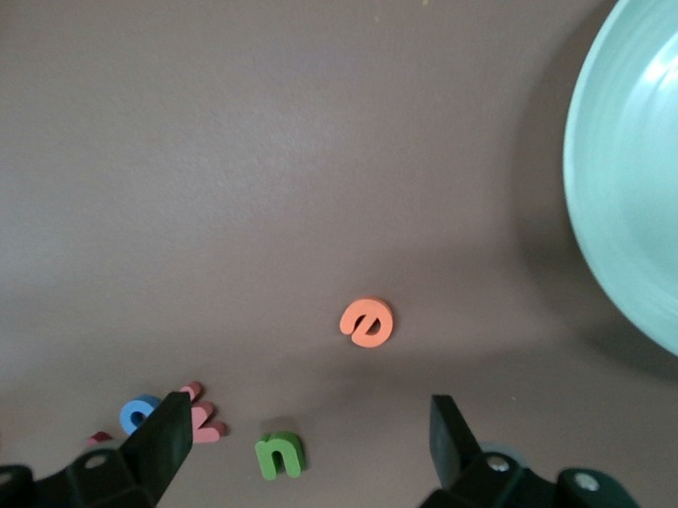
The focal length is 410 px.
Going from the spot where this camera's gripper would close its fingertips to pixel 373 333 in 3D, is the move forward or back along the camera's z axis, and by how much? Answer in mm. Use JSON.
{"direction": "forward", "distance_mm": 50}

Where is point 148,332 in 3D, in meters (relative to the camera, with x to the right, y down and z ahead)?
(-0.113, 0.045, 0.238)

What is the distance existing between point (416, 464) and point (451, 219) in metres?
0.13

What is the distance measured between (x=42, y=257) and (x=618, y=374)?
0.32 m

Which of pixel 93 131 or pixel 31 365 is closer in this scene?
pixel 93 131

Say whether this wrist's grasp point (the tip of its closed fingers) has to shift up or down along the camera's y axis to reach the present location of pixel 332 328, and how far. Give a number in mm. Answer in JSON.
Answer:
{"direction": "up", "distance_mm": 21}

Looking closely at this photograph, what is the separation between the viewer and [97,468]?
0.10 m

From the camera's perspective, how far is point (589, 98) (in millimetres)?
166

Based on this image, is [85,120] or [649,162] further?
[85,120]

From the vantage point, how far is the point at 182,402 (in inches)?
5.59

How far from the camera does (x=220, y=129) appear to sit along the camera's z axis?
0.22 meters

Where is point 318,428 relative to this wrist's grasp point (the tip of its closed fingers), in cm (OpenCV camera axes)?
(-0.2, 3.7, 6.5)

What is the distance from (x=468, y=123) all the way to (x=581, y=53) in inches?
2.24

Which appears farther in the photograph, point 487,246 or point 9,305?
point 9,305

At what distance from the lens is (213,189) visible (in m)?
0.22

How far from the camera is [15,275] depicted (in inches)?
9.76

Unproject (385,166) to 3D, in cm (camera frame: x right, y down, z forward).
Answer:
(2.2, -4.5, 20.5)

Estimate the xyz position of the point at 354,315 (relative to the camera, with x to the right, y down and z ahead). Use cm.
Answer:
(0.7, 3.1, 21.3)

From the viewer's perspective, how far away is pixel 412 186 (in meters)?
0.20

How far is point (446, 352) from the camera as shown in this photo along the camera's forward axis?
0.21 m

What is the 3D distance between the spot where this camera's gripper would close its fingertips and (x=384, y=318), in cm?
6.3

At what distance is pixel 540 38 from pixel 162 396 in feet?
0.90

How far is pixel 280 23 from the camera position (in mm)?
204

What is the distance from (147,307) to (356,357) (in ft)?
0.41

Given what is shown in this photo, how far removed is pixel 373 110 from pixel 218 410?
0.614 feet

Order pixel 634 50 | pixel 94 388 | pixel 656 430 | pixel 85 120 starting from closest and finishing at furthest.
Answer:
pixel 634 50 → pixel 656 430 → pixel 85 120 → pixel 94 388

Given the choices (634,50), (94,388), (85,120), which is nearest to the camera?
(634,50)
